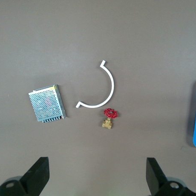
### Tell me the gap between the fingertips and the red valve located at (110, 114). No need to be exact.
0.43 m

